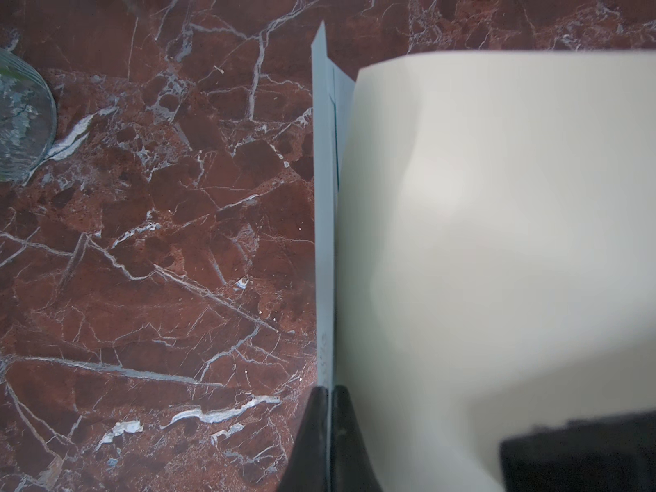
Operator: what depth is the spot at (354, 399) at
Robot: 18.3 cm.
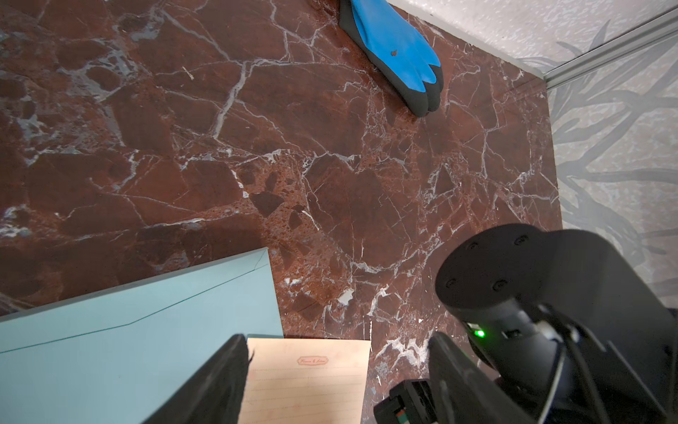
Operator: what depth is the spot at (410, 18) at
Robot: 35.9 cm.
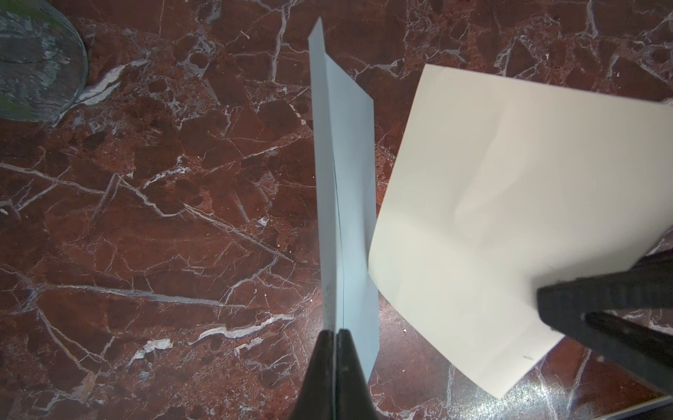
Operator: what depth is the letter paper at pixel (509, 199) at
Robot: 11.3 cm.
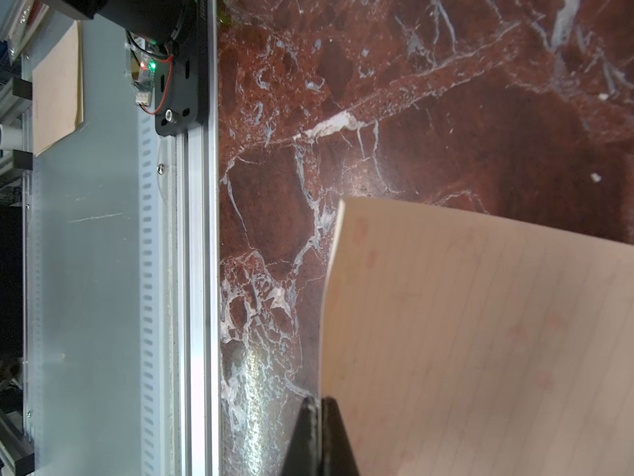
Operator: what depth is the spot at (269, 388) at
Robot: 22.2 cm.
